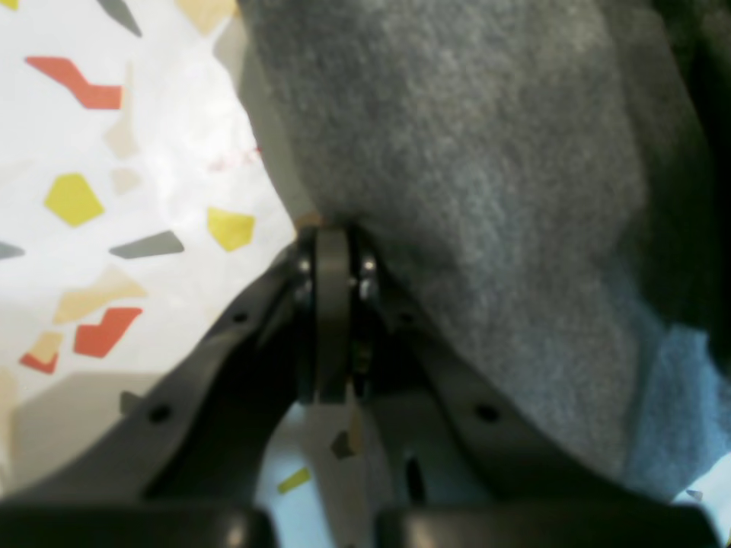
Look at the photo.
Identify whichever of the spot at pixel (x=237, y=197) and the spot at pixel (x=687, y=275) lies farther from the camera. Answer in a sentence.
It would be the spot at pixel (x=687, y=275).
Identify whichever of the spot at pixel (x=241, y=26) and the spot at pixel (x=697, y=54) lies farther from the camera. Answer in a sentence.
It would be the spot at pixel (x=697, y=54).
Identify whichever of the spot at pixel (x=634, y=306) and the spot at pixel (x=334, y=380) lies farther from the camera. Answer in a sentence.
It would be the spot at pixel (x=634, y=306).
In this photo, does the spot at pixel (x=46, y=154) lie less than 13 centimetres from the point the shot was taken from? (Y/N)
Y
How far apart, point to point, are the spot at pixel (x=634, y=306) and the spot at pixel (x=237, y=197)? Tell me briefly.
Estimated: 13.4 centimetres.
